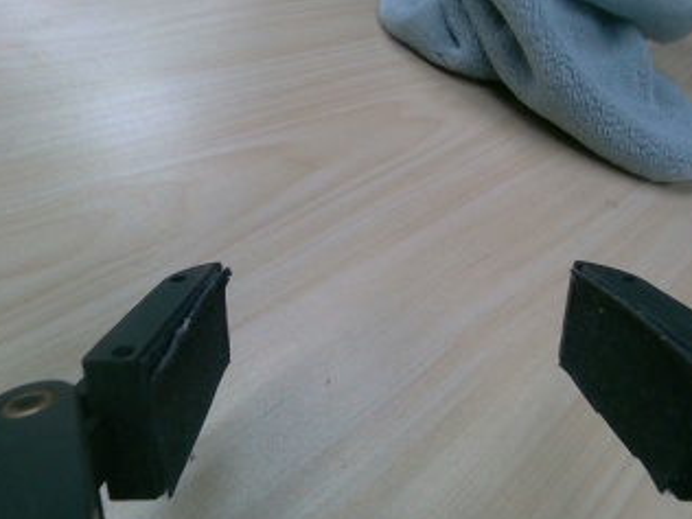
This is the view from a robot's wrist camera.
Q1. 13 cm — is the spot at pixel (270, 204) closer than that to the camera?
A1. No.

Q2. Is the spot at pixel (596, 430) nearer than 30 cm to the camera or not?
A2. Yes.

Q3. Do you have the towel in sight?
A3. Yes.

